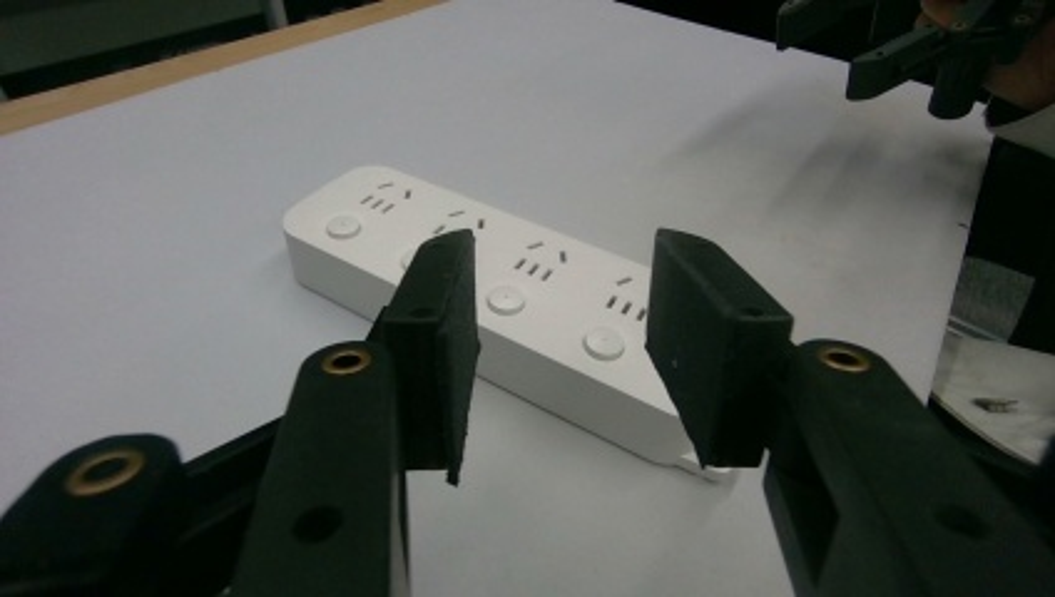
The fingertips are 10.9 centimeters off the table.
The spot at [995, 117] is 4.3 centimeters above the table.
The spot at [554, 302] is 3.0 centimeters above the table.
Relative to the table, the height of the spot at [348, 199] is 3.0 centimeters.
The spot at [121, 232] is 0.0 centimeters above the table.
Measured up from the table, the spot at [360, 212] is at 3.0 centimeters.
